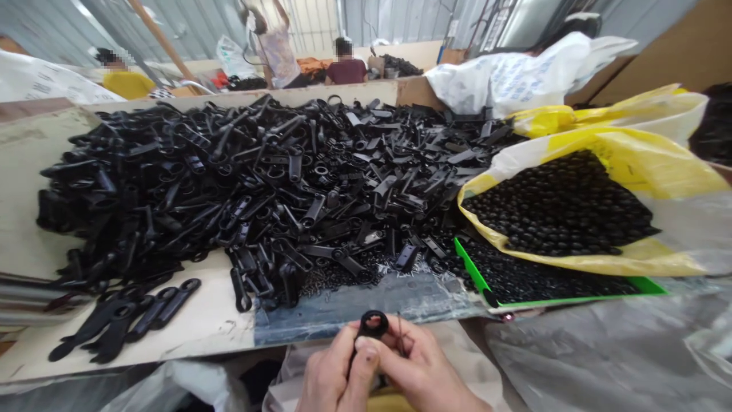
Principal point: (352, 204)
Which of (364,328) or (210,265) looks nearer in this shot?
(364,328)

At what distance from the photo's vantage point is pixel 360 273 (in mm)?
329

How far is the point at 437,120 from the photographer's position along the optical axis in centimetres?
51.1

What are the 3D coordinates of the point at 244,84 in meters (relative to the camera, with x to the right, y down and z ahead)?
(-1.126, -1.656, 1.873)

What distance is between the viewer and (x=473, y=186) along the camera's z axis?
1.121ft

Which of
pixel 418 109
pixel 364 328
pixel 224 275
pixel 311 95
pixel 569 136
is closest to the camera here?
pixel 364 328

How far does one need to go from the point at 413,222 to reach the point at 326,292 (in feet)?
0.791

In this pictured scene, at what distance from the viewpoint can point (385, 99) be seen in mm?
482

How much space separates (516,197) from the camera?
369mm

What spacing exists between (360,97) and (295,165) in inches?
12.56

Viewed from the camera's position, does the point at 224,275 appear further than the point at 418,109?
No

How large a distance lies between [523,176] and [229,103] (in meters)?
0.702

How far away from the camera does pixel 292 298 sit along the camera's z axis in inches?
12.08

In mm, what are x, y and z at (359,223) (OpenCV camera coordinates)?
(14, 50, 367)

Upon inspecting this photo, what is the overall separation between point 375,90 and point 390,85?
0.040m

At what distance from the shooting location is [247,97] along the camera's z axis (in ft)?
1.433

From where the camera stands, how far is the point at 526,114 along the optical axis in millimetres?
413

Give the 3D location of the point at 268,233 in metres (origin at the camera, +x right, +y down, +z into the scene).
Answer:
(-0.167, 0.075, 0.358)

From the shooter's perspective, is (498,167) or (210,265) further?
(210,265)

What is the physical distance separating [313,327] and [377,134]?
518 mm

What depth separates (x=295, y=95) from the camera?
17.72 inches

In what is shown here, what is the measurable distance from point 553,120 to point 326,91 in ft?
1.712

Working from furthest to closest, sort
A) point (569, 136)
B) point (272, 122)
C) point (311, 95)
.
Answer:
1. point (311, 95)
2. point (272, 122)
3. point (569, 136)
